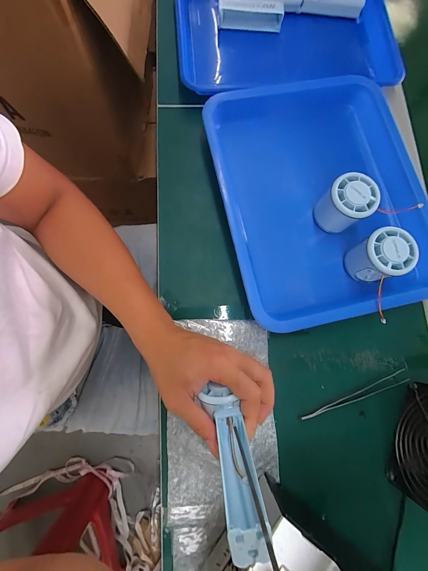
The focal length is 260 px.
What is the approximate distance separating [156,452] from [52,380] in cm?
83.6

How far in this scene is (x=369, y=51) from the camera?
17.87 inches

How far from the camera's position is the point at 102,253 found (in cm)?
29.9

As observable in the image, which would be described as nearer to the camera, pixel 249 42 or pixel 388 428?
pixel 388 428

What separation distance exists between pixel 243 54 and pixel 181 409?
22.60 inches

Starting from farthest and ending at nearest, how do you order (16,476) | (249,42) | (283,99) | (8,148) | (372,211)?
1. (16,476)
2. (249,42)
3. (283,99)
4. (372,211)
5. (8,148)

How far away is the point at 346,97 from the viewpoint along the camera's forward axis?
0.377 meters

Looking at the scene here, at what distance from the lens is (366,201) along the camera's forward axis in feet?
0.985

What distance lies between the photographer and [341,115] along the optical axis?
393mm

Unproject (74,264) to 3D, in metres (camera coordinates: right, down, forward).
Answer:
(-0.161, -0.024, 0.296)

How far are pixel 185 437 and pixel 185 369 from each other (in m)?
0.098

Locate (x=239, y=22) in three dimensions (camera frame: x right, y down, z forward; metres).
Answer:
(0.041, -0.421, 0.413)

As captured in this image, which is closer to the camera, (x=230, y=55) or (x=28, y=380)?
(x=28, y=380)

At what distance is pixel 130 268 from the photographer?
0.307 m

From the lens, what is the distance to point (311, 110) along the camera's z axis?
15.18 inches

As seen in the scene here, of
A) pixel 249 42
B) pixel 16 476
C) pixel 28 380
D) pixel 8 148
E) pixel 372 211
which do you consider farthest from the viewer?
pixel 16 476

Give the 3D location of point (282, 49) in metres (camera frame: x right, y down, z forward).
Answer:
(0.118, -0.406, 0.445)

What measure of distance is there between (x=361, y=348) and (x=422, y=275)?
4.74 inches

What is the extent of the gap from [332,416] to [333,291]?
156mm

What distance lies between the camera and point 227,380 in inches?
9.27

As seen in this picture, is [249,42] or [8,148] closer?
[8,148]

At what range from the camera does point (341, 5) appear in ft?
1.373

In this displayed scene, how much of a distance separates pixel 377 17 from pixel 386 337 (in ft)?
1.771
